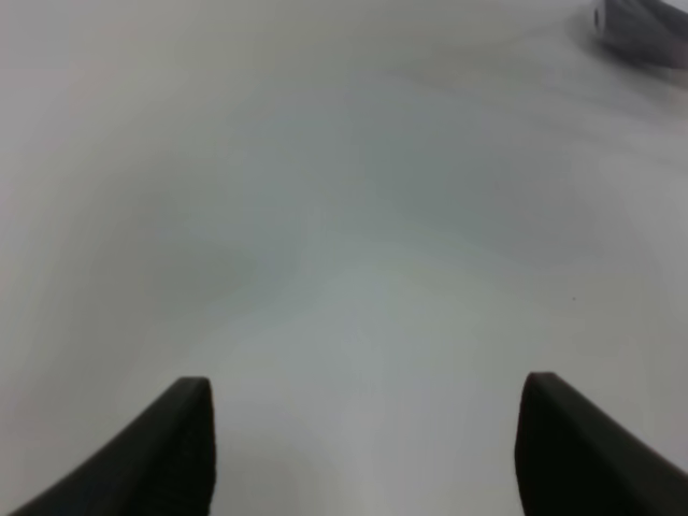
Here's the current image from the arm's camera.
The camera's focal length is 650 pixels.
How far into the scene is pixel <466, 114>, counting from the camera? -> 41.8 cm
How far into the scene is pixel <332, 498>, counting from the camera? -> 27.4 cm
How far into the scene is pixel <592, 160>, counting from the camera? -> 39.6 cm
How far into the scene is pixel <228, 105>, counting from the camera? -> 41.8 cm
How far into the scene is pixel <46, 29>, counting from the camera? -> 46.7 cm
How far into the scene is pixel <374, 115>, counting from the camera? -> 41.5 cm
